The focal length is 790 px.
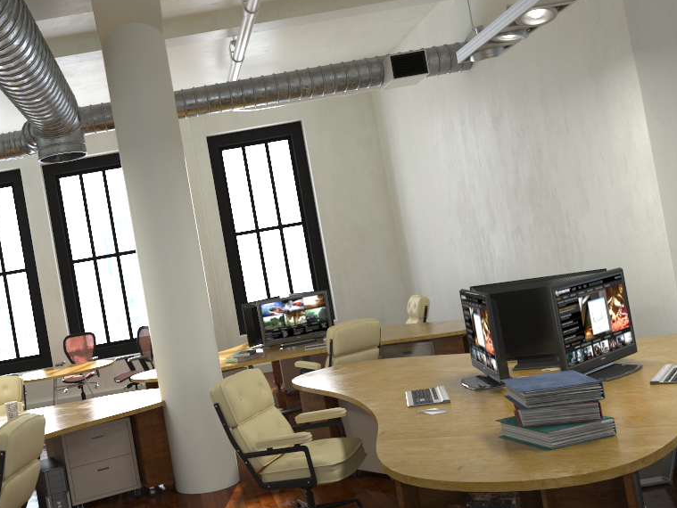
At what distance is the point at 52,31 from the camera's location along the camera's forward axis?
7.82 m

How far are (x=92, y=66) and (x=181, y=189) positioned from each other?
4.02m

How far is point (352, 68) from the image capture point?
8.99 metres

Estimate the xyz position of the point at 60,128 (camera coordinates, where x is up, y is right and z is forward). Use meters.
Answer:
(1.24, -2.69, 7.41)

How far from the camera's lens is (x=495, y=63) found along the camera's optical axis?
8762 millimetres

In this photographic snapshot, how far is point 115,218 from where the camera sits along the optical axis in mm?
18992

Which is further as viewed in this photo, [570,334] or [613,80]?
[613,80]

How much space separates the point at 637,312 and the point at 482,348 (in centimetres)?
260

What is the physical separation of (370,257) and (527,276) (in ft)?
14.9

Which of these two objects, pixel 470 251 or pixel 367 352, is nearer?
pixel 367 352

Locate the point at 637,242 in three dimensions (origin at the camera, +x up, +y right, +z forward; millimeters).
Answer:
(82, 2299, 6884)

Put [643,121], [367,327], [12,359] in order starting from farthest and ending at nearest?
[12,359], [367,327], [643,121]

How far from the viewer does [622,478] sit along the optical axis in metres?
3.37

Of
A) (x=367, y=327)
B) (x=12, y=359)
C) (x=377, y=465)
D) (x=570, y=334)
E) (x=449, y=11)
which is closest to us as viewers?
(x=570, y=334)

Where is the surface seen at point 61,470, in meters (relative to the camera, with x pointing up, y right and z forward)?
(-1.64, -2.06, 5.67)

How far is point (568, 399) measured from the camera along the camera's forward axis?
11.3 ft

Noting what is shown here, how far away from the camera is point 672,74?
6.57 meters

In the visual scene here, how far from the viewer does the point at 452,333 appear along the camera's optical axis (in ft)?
26.3

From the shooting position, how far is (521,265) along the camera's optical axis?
29.4ft

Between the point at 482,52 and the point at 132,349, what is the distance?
8427 millimetres

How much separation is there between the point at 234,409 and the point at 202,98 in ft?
16.0

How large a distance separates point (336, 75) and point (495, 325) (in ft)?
16.4

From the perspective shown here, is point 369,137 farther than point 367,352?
Yes
